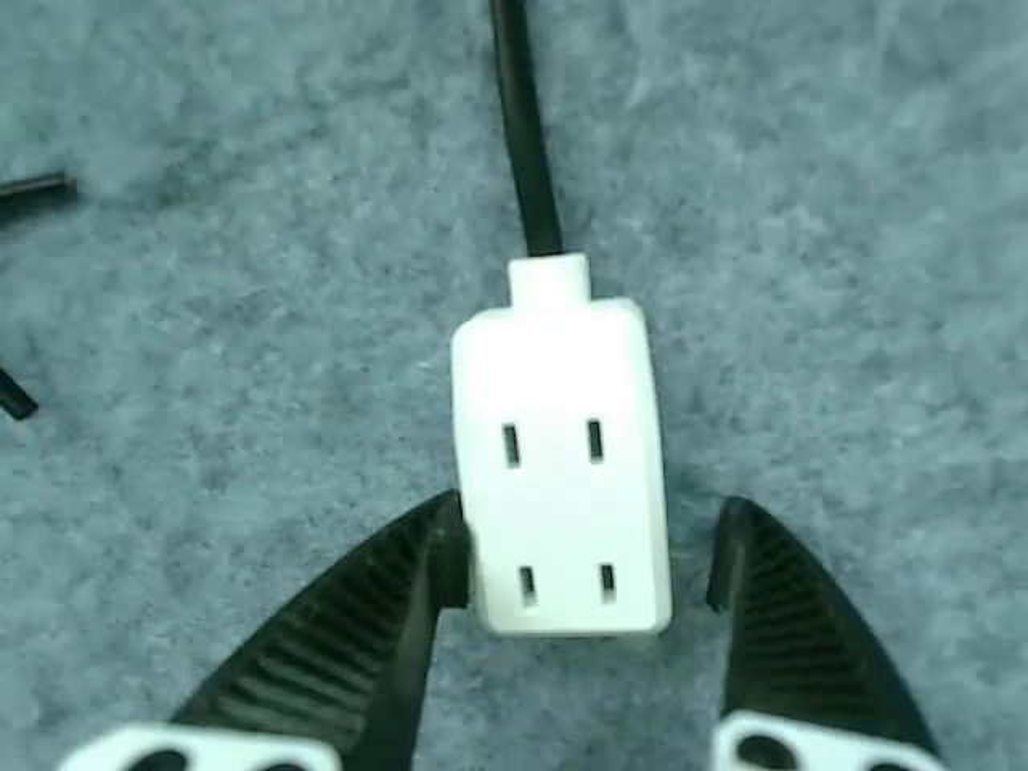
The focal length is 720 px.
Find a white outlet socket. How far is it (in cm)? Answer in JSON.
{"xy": [562, 468], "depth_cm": 10.4}
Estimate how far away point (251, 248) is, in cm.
12.5
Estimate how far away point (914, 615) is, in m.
0.12
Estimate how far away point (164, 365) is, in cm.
13.7
